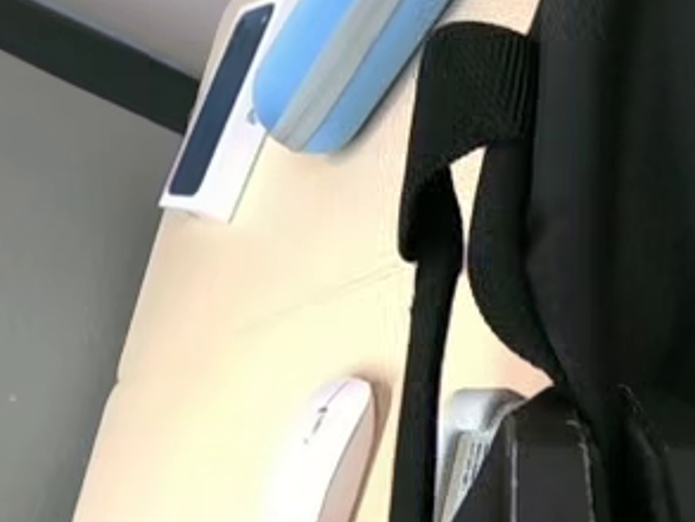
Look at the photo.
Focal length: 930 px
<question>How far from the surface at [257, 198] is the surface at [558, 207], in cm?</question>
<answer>52.4</answer>
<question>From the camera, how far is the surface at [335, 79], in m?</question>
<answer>0.494</answer>
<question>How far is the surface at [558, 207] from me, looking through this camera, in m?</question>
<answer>0.107</answer>
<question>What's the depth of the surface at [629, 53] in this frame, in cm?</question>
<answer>13.0</answer>
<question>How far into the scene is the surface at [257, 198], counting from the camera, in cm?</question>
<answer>62.3</answer>
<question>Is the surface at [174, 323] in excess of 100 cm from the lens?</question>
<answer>No.</answer>
